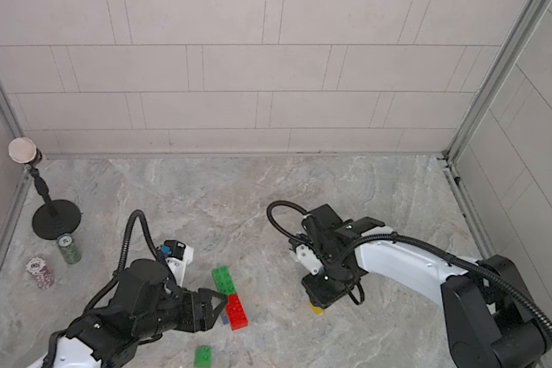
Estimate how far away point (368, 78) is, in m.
1.07
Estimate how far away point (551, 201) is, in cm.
90.4
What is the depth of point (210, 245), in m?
1.03
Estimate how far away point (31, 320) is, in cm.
90.5
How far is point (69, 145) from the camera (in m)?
1.22
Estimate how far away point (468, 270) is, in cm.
51.6
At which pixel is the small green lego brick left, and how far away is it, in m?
(202, 357), 0.848 m
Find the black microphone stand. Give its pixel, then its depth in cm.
(56, 220), 104.8 cm
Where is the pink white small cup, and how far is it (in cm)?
(43, 276), 92.0 cm
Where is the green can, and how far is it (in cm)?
(67, 245), 95.2 cm
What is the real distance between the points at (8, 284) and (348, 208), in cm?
79.9
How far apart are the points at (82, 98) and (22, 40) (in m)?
0.18
